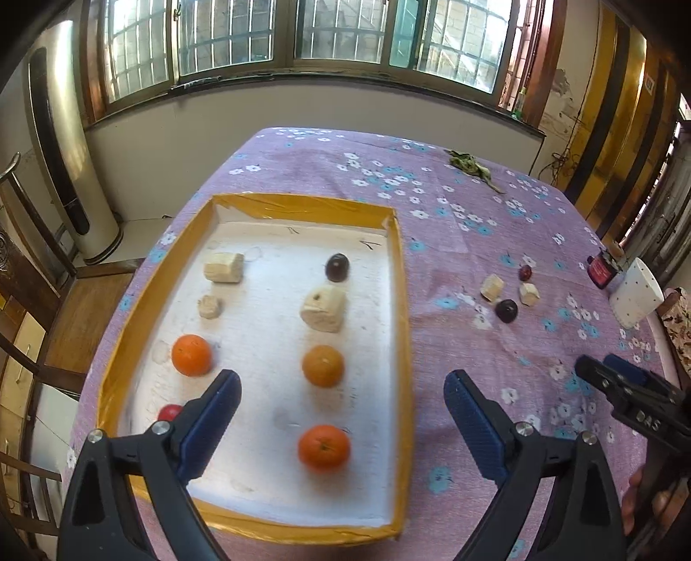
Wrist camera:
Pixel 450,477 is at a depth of 15.8 cm.
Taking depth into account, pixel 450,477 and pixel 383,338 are 13.5 cm apart.
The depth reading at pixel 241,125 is 104.0 cm.
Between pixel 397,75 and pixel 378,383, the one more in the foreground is pixel 378,383.
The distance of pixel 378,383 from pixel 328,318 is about 6.6 cm.
